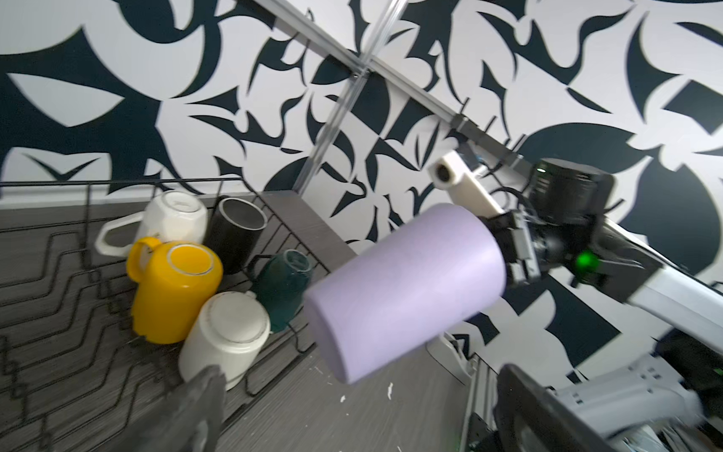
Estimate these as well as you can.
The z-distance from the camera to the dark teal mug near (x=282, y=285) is 41.3 cm.
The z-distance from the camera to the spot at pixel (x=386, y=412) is 49.4 cm.
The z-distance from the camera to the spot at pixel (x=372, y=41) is 80.0 cm.
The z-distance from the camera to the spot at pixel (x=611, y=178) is 28.8 cm.
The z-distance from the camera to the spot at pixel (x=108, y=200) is 52.2 cm.
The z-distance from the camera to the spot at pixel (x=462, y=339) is 81.8 cm.
